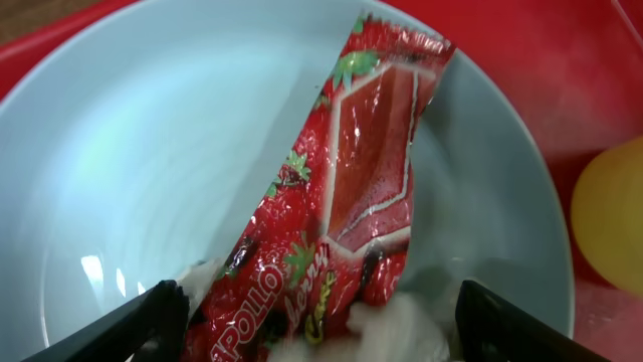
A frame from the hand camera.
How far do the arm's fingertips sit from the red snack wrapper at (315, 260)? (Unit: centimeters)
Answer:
1.8
